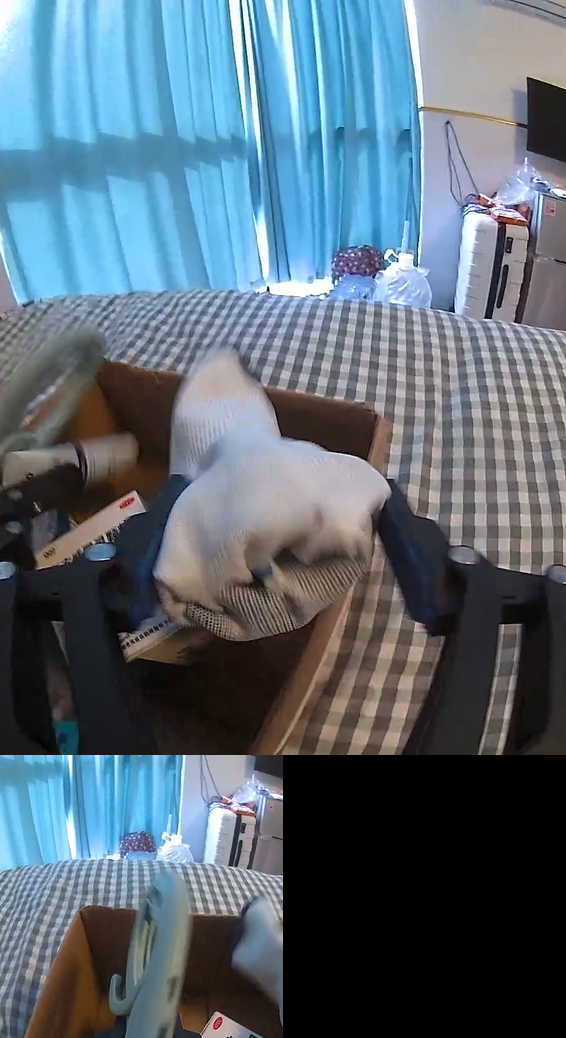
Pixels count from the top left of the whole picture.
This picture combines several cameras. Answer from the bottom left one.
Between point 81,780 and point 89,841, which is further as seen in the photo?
point 89,841

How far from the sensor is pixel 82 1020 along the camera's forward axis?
0.174 m

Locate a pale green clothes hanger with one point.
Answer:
[160,981]

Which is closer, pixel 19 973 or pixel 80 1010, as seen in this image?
pixel 80 1010

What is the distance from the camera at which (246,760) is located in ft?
5.380

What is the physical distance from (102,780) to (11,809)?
3.485 feet

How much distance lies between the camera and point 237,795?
171.4 cm

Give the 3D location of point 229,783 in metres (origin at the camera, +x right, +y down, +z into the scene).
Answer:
(0.704, -0.993, 1.761)

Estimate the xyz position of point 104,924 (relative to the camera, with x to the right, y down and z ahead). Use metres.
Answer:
(-0.031, 0.023, 0.194)

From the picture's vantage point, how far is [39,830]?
1348mm

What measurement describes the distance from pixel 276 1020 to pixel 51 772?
5.948 feet

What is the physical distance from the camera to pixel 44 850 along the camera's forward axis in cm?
145.9

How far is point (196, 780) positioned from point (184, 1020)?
1.975 m

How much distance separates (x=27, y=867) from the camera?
1.609 feet

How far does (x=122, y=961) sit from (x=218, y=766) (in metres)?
2.006

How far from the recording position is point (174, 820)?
79.72 inches

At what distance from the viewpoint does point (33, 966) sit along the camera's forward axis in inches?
10.13

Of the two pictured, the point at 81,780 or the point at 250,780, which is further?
the point at 81,780
